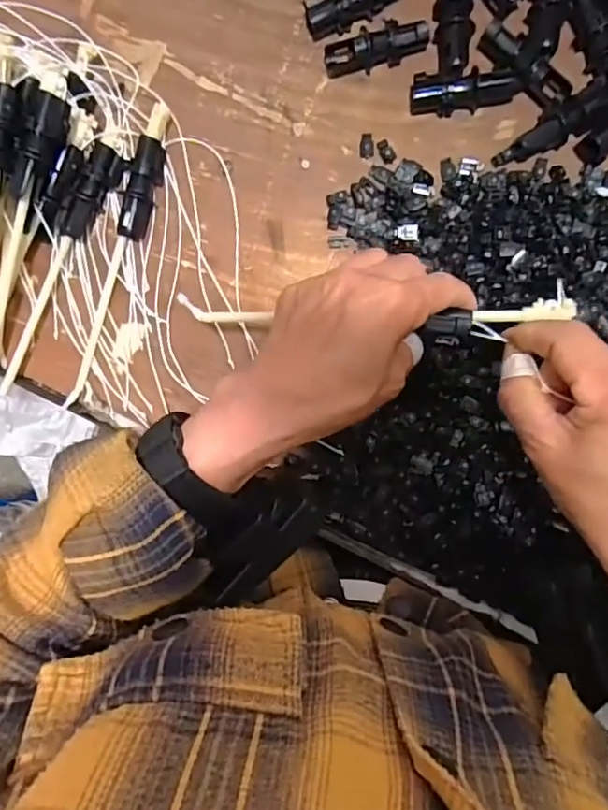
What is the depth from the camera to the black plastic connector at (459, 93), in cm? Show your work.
Edges: (409, 95), (523, 89)
Physical size parallel to the image plane ≈ 7.4 cm
Size in pixels = √((523 - 409)² + (95 - 89)²) = 114 px
Focal length ≈ 590 px
Depth = focal length × physical size / size in pixels = 590 × 7.4 / 114 = 38.3 cm
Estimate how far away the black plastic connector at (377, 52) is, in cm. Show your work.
Edges: (324, 64), (430, 31)
Physical size parallel to the image plane ≈ 7.3 cm
Size in pixels = √((430 - 324)² + (64 - 31)²) = 111 px
Depth = focal length × physical size / size in pixels = 590 × 7.3 / 111 = 38.8 cm
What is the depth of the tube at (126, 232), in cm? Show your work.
Edges: (159, 101), (74, 402)
Physical size parallel to the image plane ≈ 21.4 cm
Size in pixels = √((159 - 74)² + (402 - 101)²) = 313 px
Depth = focal length × physical size / size in pixels = 590 × 21.4 / 313 = 40.3 cm
